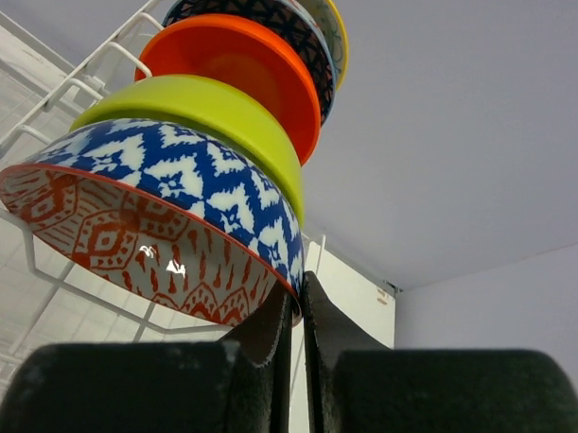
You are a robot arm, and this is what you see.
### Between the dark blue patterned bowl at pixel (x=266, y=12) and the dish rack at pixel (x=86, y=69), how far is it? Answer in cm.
Close to 11 cm.

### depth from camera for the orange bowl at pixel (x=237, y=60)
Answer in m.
Roughly 0.22 m.

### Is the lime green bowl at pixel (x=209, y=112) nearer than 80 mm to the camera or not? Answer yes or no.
No.

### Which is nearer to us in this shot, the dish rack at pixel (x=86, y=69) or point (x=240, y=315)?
Point (x=240, y=315), by the look of it.

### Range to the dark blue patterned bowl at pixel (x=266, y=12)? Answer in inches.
Depth: 8 in.

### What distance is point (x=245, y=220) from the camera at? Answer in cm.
Roughly 11 cm.

